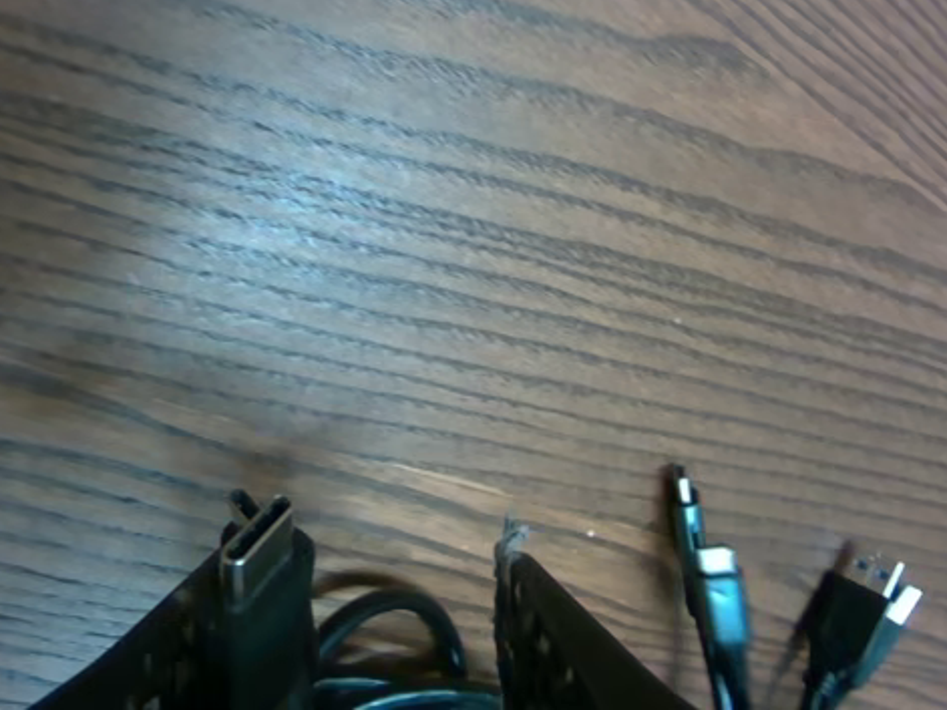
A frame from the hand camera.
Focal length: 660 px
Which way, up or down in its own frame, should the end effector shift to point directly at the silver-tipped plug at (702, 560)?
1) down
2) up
1
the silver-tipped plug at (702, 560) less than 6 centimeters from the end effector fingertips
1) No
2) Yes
1
